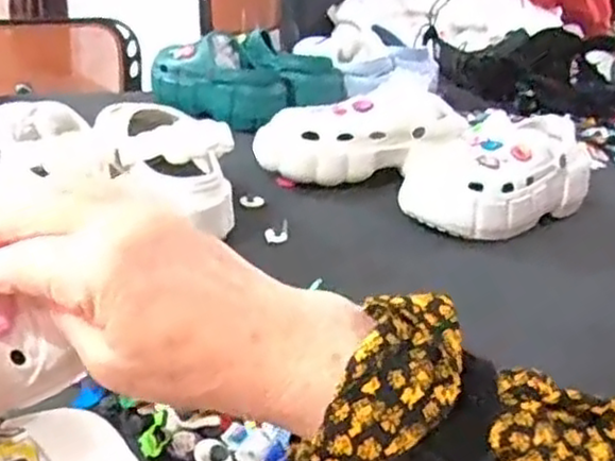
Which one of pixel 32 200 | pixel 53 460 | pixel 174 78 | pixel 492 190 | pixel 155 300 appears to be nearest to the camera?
pixel 155 300

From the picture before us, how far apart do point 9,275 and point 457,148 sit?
66.6cm

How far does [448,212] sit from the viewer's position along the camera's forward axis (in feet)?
2.626

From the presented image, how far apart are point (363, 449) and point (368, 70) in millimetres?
1049

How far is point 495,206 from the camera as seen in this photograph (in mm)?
794

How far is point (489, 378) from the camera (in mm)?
287

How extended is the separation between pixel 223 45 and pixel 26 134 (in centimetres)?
50.0

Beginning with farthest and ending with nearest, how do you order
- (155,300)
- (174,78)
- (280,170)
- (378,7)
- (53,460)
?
(378,7) → (174,78) → (280,170) → (53,460) → (155,300)

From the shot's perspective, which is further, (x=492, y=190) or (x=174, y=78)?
(x=174, y=78)

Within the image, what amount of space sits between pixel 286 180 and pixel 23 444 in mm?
626

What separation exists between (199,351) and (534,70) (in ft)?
4.529

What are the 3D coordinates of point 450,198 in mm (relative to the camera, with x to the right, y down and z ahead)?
(152, -34, 794)

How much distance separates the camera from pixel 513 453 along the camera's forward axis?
25.6 cm

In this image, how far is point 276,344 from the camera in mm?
263

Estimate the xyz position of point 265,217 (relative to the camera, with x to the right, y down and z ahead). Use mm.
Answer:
(-46, -14, 815)

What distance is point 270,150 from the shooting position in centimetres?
91.6

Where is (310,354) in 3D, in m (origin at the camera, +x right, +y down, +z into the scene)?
(0.001, 0.044, 0.265)

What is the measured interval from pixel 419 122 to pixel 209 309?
0.722 m

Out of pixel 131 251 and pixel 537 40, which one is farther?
pixel 537 40

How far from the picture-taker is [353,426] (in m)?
0.253

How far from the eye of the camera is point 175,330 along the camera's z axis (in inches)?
10.05

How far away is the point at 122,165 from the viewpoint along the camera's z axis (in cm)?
74.3

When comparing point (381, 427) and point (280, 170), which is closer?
point (381, 427)
